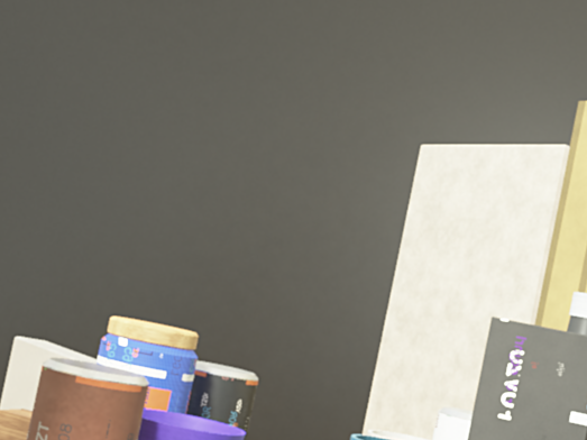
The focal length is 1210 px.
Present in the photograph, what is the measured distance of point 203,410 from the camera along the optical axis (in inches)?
42.26

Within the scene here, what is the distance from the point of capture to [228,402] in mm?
1077

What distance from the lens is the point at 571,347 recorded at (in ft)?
2.55

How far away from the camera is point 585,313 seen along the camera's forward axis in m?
0.88

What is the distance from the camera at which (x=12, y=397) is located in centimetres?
268.6

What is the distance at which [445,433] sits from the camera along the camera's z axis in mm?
977
